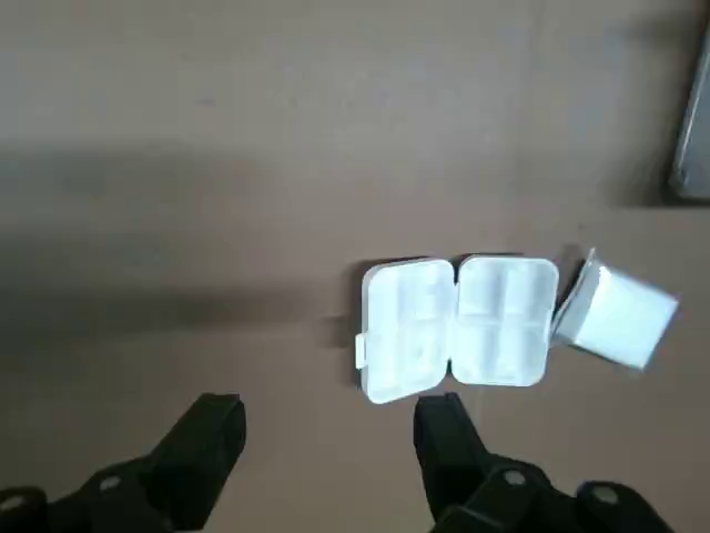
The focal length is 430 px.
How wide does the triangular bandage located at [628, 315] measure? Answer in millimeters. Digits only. 73
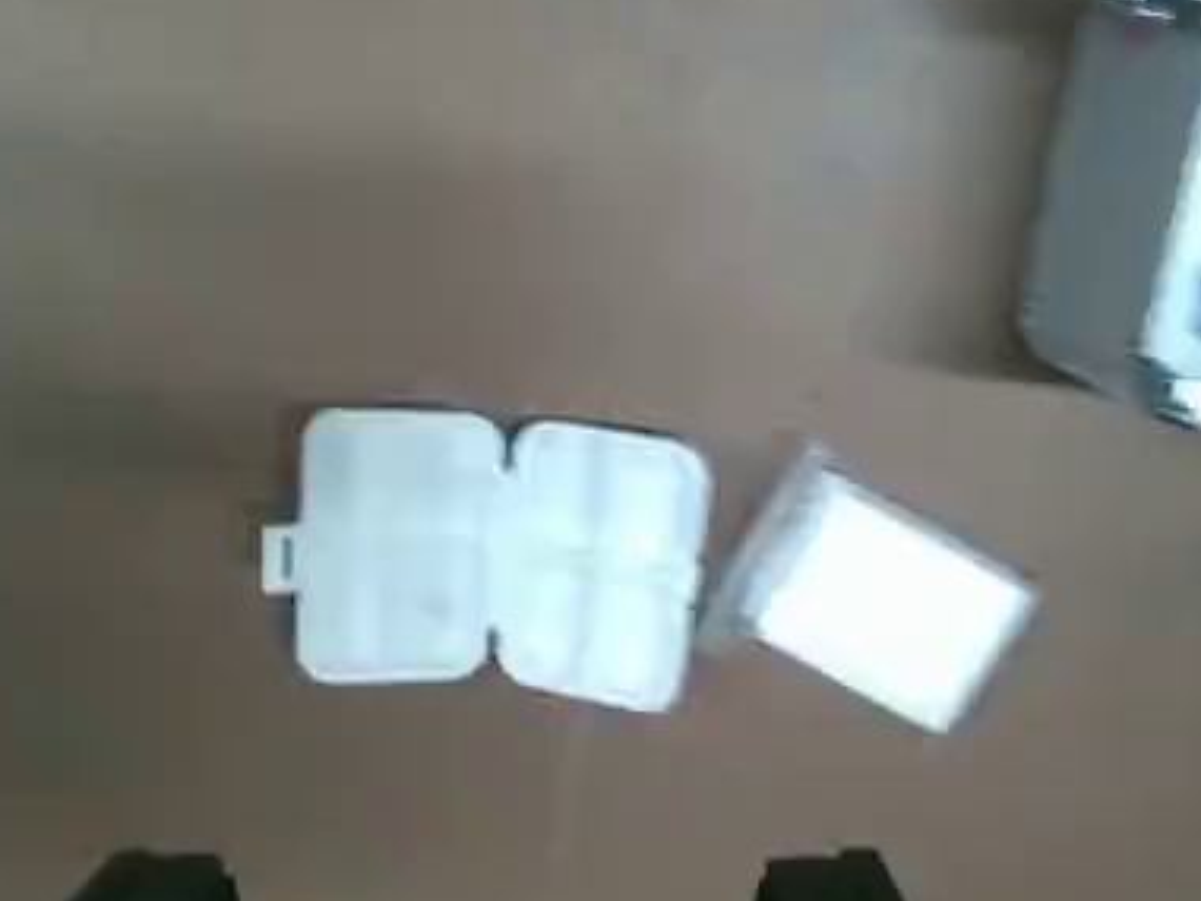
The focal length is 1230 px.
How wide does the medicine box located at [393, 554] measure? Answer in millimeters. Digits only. 104
